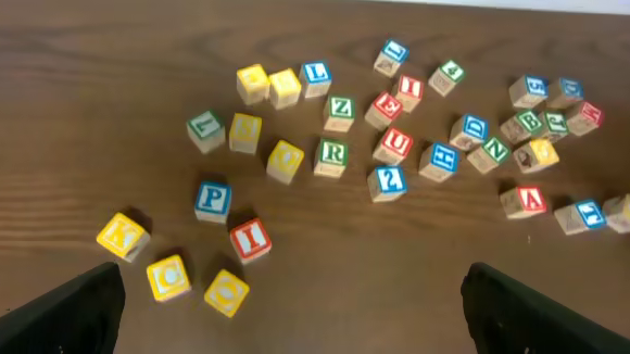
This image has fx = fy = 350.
the yellow block located at column 168, row 278 broader than 2 inches
True or false?
=> False.
